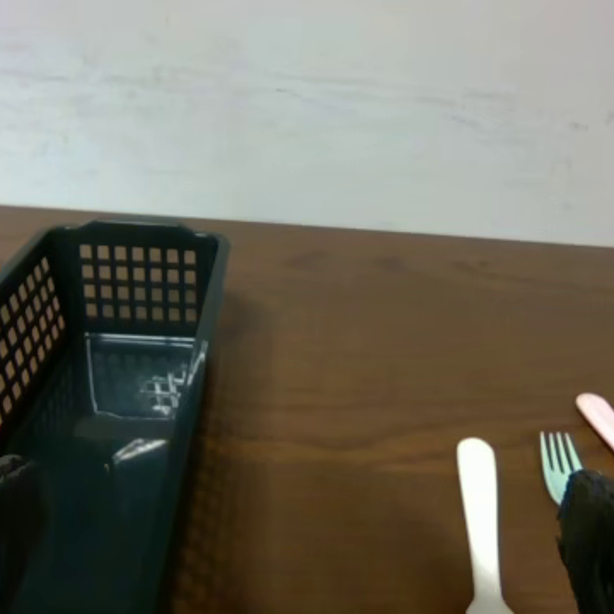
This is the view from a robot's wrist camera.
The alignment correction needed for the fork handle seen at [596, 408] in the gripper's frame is 8 inches to the right and 6 inches down.
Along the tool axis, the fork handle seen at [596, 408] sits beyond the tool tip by 10 inches.
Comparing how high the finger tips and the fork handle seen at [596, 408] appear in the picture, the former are lower.
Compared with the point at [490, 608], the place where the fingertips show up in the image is higher.
